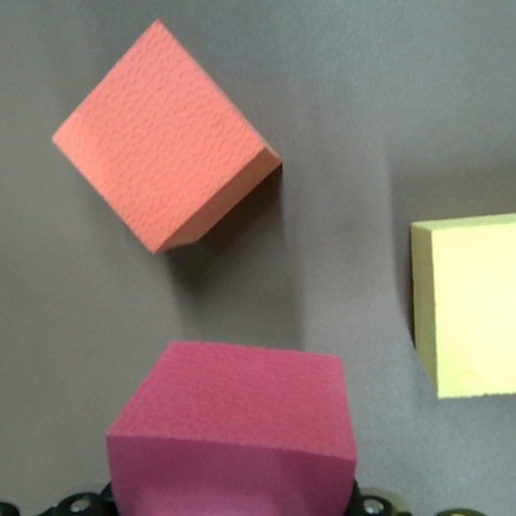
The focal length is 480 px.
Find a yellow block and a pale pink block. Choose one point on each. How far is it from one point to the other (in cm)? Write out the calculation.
Yellow block: pixel (514, 286), depth ≈ 16.8 cm
Pale pink block: pixel (158, 137), depth ≈ 17.5 cm
Difference across the image ≈ 14.0 cm
Depth difference = 17.5 - 16.8 = 0.7 cm
Distance = √(difference across the image² + depth difference²) = √(14.0² + 0.7²) = 14.0 cm
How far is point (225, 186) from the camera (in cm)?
17.9
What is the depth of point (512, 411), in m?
0.236
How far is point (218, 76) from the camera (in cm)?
22.6
